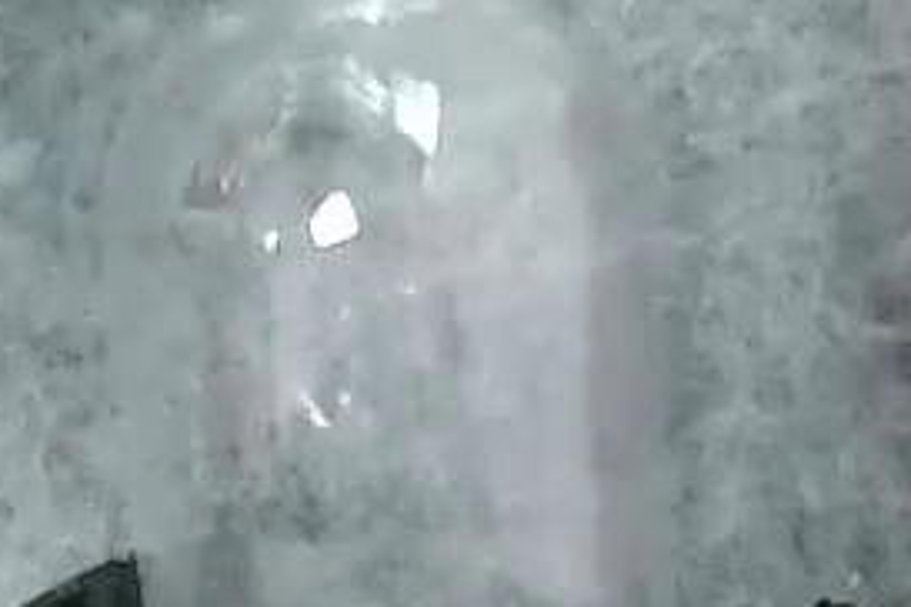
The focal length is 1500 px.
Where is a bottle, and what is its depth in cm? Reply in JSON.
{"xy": [372, 275], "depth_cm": 13.4}
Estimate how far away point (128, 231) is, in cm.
13.9
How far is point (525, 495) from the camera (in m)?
0.14
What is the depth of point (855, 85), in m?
0.15
